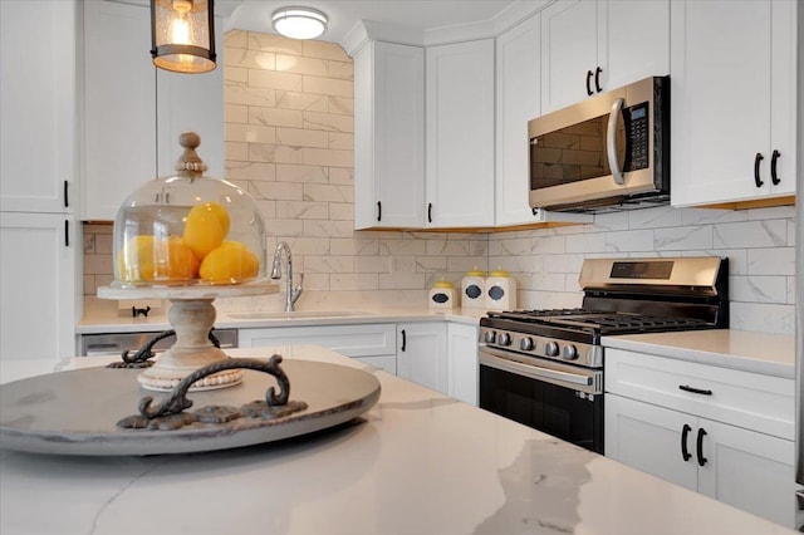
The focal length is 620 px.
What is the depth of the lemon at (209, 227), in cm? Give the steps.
Endpoints: (202, 203), (202, 259)
True size ≈ 8.5 cm
Size in pixels = 259 - 203 = 56 px
Distance from the camera = focal length × true size / size in pixels = 620 × 8.5 / 56 = 94.1 cm
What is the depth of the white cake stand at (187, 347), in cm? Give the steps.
Endpoints: (97, 294), (278, 289)
True size ≈ 28.3 cm
Size in pixels = √((278 - 97)² + (294 - 289)²) = 181 px
Distance from the camera = focal length × true size / size in pixels = 620 × 28.3 / 181 = 96.9 cm
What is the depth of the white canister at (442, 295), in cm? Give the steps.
Endpoints: (442, 280), (443, 310)
True size ≈ 18.5 cm
Size in pixels = √((443 - 442)² + (310 - 280)²) = 30 px
Distance from the camera = focal length × true size / size in pixels = 620 × 18.5 / 30 = 382.3 cm
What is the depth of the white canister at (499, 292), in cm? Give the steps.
Endpoints: (501, 270), (501, 310)
True size ≈ 24.2 cm
Size in pixels = 310 - 270 = 40 px
Distance from the camera = focal length × true size / size in pixels = 620 × 24.2 / 40 = 375.1 cm
